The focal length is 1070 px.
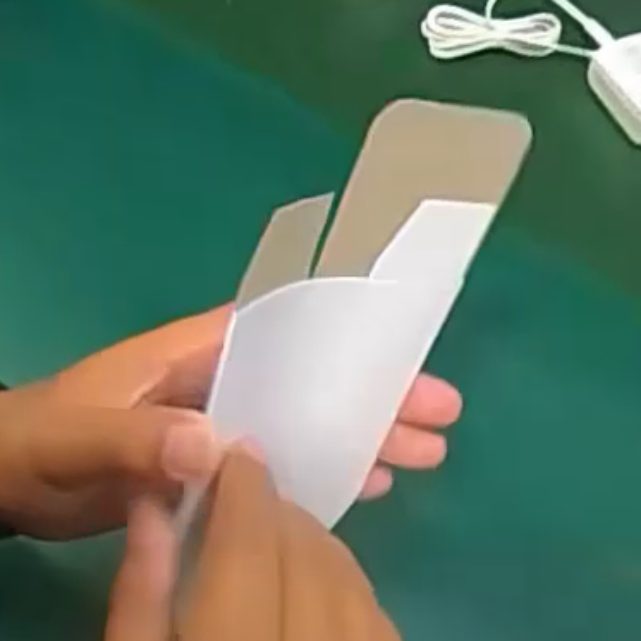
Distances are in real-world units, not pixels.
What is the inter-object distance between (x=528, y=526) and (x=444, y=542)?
1.53 inches

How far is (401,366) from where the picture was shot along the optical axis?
37.3cm

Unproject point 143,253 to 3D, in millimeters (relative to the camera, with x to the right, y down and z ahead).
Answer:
(-110, -41, 658)

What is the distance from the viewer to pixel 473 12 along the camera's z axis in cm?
63.4

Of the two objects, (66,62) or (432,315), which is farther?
(66,62)

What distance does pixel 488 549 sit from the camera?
1.602 feet

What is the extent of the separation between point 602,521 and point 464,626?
8.0 cm

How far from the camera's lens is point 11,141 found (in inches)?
25.75

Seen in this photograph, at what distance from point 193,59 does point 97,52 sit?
0.196ft

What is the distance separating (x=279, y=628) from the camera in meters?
0.278

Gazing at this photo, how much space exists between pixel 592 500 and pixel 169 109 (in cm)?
34.5

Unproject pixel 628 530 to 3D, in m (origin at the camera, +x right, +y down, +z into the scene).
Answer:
(0.139, 0.095, 0.493)

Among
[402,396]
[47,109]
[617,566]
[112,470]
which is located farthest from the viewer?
[47,109]

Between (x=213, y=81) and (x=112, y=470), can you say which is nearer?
(x=112, y=470)

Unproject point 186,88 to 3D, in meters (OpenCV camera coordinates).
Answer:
(-0.083, -0.142, 0.662)

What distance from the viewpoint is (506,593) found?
481 millimetres

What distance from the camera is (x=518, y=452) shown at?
1.658 ft

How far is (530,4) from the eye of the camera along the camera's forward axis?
0.640 metres

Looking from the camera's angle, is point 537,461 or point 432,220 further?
point 537,461

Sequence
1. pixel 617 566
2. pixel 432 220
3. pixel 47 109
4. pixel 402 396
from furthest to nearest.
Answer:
1. pixel 47 109
2. pixel 617 566
3. pixel 402 396
4. pixel 432 220

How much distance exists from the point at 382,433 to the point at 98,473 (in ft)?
0.388

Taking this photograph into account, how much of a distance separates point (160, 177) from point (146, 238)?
0.038 metres

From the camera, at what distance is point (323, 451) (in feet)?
1.290
